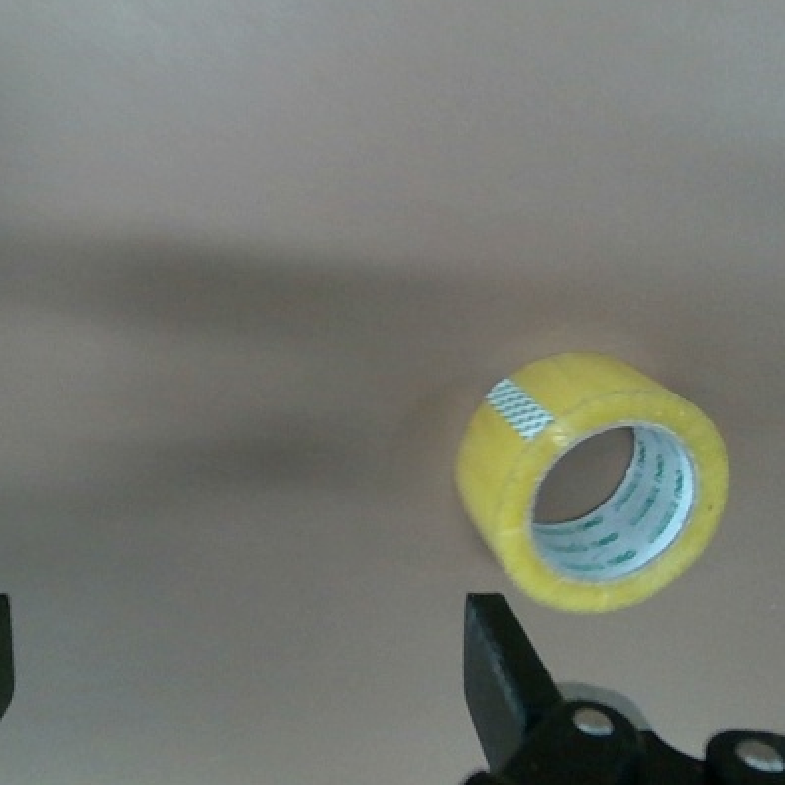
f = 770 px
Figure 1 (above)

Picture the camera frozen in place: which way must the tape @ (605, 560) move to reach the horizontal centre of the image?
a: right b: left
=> b
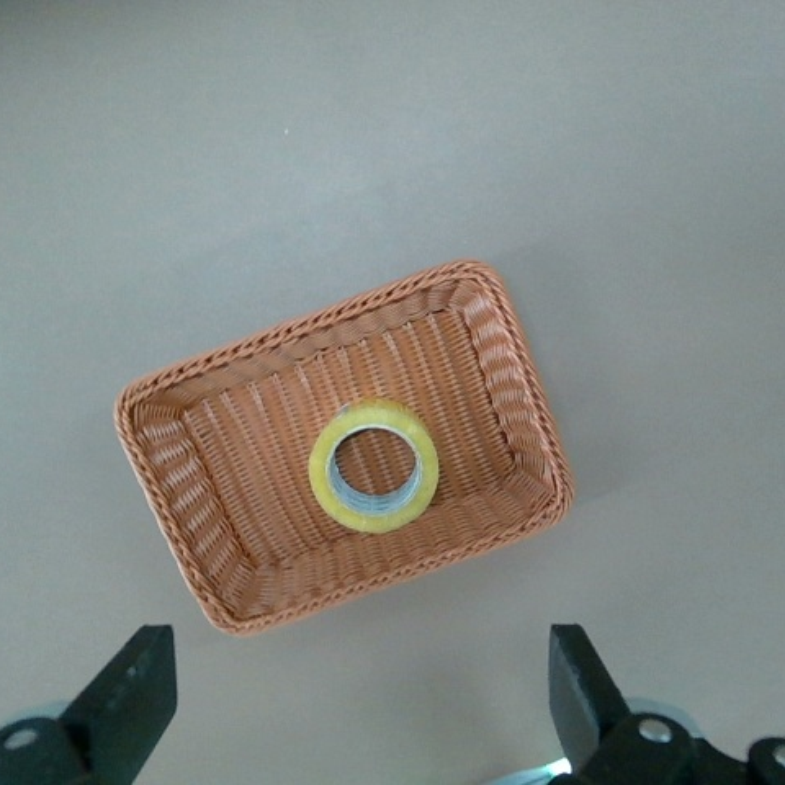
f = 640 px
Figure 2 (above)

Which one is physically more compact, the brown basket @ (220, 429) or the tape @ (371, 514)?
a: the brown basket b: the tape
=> b
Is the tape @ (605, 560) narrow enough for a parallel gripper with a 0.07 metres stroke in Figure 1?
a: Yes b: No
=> b
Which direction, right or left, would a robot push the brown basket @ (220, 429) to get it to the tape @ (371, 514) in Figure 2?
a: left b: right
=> b
